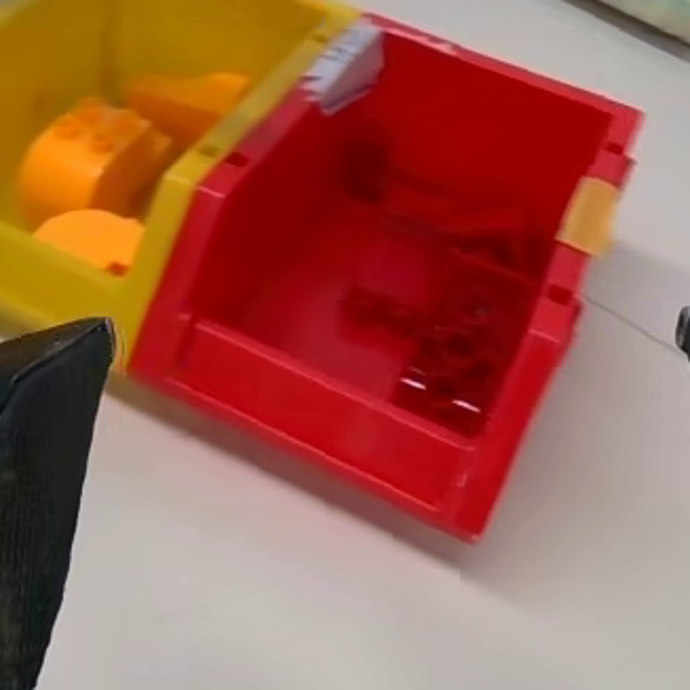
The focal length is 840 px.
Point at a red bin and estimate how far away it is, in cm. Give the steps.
Pixel: (321, 387)
Edges: (212, 172), (570, 334)
Apparent size = √((570 - 212)² + (334 - 172)²) = 393 px
Actual size ≈ 11.2 cm
Depth = focal length · actual size / apparent size = 840 · 11.2 / 393 = 23.9 cm
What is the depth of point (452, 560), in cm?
25.9
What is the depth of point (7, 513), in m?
0.071
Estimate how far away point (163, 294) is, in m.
0.244
